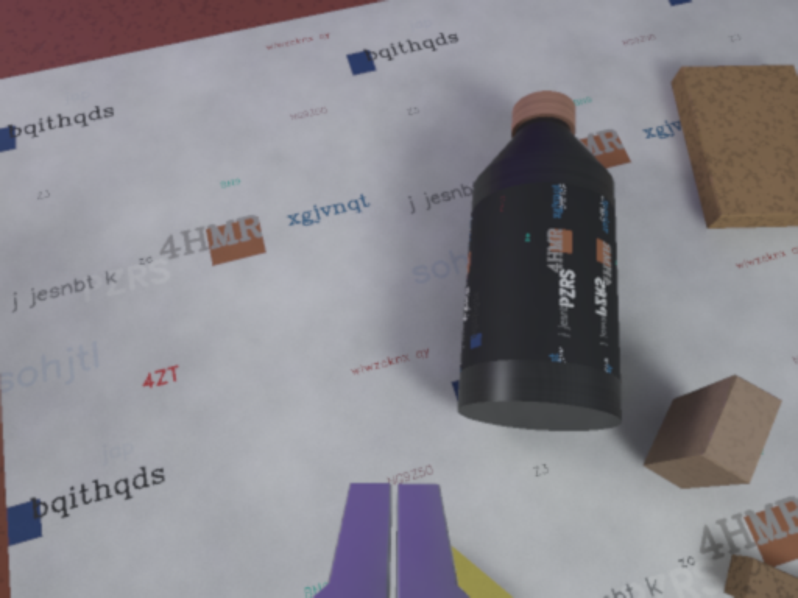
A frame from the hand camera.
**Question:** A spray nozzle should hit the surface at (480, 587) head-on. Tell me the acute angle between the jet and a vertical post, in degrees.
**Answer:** around 0°

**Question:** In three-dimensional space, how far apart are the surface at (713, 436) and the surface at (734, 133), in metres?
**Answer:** around 0.174 metres

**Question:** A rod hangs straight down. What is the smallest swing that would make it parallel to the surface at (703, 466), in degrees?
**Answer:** around 1°

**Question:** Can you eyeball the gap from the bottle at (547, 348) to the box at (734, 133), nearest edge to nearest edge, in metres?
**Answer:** around 0.062 metres

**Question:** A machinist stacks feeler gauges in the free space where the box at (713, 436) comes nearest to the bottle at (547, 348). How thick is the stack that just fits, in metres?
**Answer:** around 0.025 metres

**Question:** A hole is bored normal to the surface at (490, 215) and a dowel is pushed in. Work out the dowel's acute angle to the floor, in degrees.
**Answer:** around 35°

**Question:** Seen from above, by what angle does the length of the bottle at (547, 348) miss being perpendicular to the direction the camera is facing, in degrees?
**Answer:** around 84°

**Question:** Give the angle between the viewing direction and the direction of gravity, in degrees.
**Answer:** around 20°

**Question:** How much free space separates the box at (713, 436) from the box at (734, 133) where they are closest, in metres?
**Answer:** around 0.092 metres

